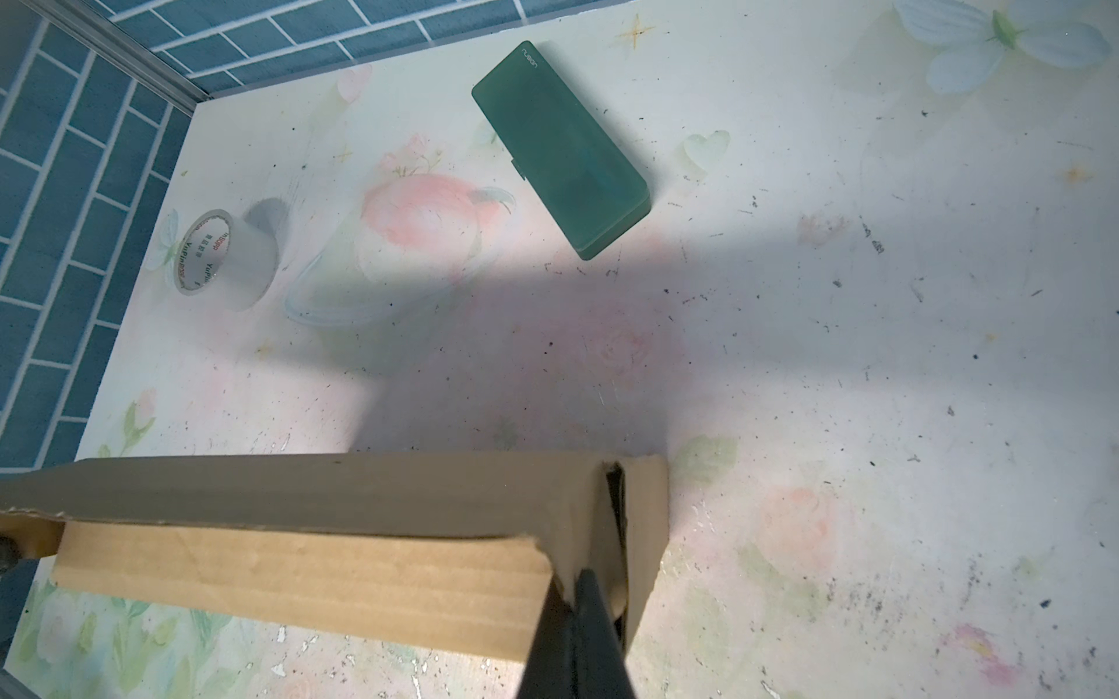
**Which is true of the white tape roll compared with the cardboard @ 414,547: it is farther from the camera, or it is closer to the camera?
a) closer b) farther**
b

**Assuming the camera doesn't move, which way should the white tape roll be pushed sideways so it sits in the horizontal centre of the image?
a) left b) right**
b

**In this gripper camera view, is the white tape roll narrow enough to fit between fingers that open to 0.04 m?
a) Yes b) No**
b

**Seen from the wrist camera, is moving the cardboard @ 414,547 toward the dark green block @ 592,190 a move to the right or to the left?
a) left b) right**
b

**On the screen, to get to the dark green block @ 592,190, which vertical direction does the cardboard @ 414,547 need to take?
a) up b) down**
a

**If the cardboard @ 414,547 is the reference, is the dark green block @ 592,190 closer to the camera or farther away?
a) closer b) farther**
b

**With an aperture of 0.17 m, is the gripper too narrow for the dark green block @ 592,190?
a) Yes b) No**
b

